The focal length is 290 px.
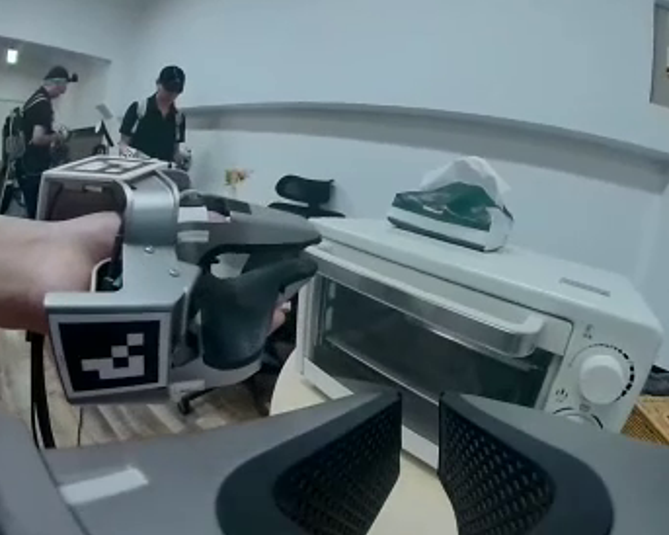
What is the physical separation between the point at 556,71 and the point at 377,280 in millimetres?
1264

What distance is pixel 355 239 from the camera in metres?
0.345

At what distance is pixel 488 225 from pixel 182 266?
299 millimetres

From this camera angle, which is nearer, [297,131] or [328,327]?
[328,327]

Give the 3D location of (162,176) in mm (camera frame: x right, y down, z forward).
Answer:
(-107, -53, 175)

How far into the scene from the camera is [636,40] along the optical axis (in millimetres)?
573

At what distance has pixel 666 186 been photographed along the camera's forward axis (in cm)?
69.2

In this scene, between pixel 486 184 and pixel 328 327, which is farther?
pixel 328 327

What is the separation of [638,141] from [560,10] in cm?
66.9

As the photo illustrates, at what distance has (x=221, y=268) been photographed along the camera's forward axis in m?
0.219

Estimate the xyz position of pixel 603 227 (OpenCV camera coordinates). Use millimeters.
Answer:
(1118, -165, 893)

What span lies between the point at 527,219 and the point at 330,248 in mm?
1109

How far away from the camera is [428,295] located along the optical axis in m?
0.237

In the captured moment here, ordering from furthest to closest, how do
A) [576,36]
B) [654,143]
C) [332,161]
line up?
1. [332,161]
2. [576,36]
3. [654,143]

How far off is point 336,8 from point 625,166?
1.681 metres

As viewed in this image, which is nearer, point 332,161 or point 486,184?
point 486,184

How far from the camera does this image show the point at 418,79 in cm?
114.3

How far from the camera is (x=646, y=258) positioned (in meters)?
0.785

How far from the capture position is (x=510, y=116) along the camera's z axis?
3.127 ft

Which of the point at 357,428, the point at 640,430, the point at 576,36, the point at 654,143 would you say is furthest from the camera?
the point at 576,36

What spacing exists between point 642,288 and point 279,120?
2.167 metres

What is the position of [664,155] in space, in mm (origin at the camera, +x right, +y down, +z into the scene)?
(1260, -452, 637)

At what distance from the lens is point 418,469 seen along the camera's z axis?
0.318 metres
